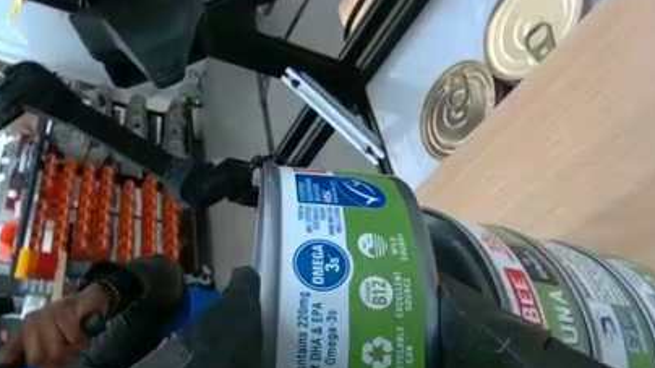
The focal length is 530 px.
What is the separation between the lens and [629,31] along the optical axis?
21.1 cm

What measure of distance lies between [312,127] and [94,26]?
0.551m

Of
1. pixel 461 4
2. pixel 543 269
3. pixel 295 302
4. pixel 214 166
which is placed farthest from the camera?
pixel 214 166

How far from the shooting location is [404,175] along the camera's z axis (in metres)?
0.555

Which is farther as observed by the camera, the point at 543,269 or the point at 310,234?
the point at 543,269

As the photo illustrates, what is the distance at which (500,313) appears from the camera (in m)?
0.085

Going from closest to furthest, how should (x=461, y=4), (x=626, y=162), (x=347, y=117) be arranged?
(x=626, y=162) < (x=461, y=4) < (x=347, y=117)

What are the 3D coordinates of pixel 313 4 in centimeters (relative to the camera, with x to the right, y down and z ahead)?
(-8.3, -102.2, 300.8)

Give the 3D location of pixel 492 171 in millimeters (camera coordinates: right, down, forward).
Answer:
(80, -6, 260)

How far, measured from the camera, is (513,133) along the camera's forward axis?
0.828 ft

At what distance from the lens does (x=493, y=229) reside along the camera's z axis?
6.08 inches

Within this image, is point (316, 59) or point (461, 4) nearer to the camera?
point (461, 4)

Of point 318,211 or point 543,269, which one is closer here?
point 318,211

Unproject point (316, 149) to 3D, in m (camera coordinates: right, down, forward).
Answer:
(-0.016, -0.049, 0.759)

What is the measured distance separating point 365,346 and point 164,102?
4049 mm

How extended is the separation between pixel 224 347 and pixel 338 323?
0.077 feet

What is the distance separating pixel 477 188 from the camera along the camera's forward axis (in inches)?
10.45

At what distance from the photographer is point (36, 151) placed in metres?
3.313

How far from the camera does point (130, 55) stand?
0.199 metres

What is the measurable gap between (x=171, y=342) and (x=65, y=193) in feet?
11.658

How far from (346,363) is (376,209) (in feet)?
0.097

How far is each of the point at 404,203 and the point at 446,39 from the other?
1.554ft

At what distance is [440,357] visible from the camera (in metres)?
0.093
